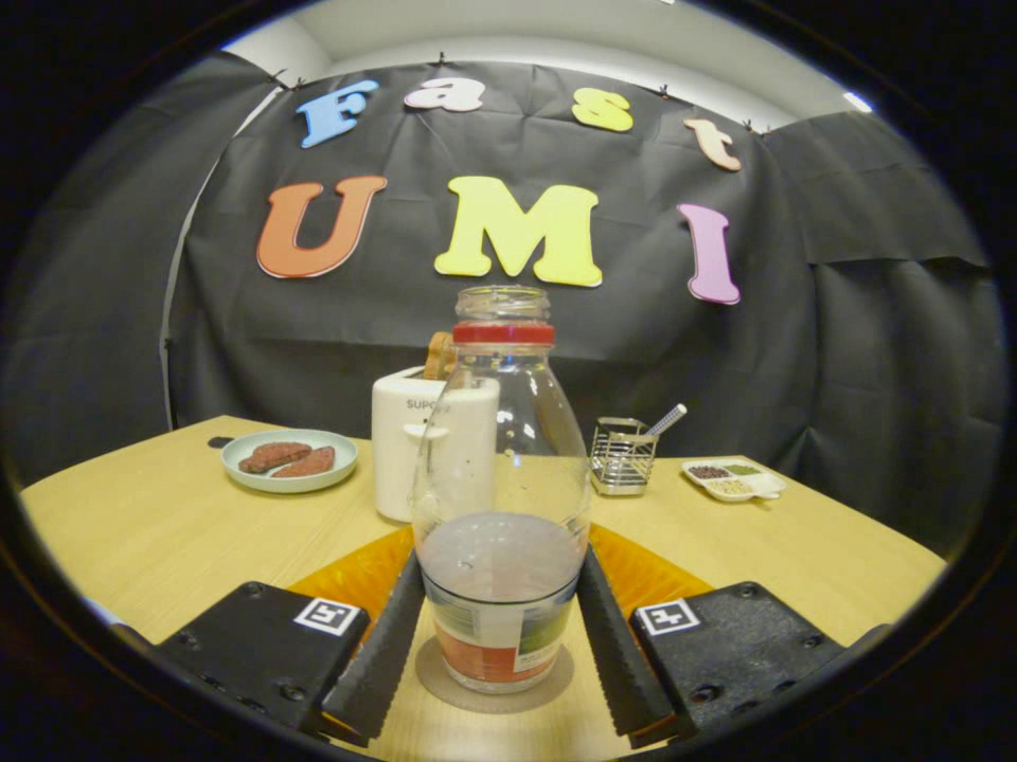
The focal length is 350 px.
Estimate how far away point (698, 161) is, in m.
0.65
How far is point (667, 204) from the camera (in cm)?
65.8
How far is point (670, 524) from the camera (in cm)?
33.8
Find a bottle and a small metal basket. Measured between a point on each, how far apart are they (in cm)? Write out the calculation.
Bottle: at (503, 467), depth ≈ 9.6 cm
Small metal basket: at (621, 446), depth ≈ 44.4 cm
Gap in the image plane ≈ 16.9 cm
Depth gap = 44.4 - 9.6 = 34.8 cm
Distance = sqrt(gap in the image plane^2 + depth gap^2) = sqrt(16.9^2 + 34.8^2) = 38.7 cm
